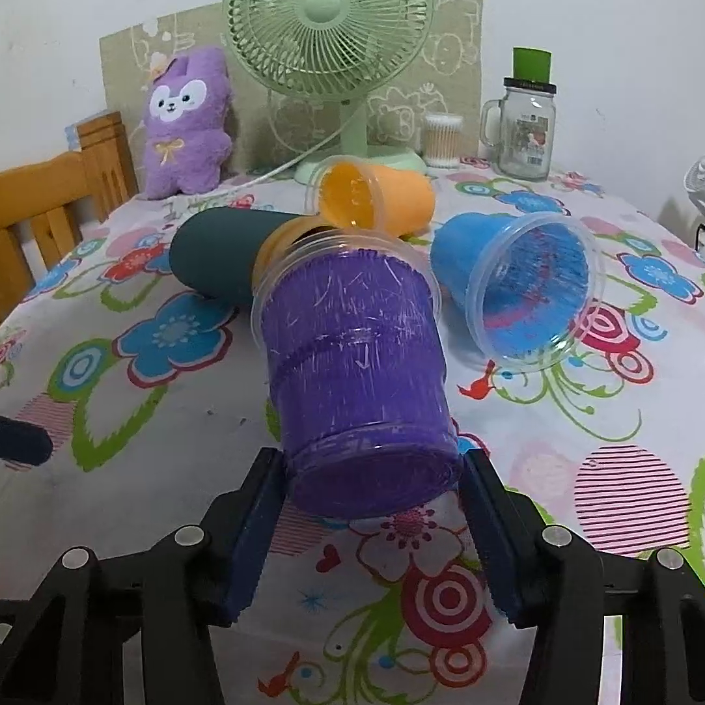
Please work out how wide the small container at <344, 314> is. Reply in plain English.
A gripper closing on the small container at <344, 314> needs an opening of about 5.6 cm.

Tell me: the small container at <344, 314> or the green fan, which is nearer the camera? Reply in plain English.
Looking at the small container at <344, 314> and the green fan, what sits nearer the lens is the small container.

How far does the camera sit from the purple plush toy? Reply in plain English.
The purple plush toy has a depth from the camera of 43.5 cm.

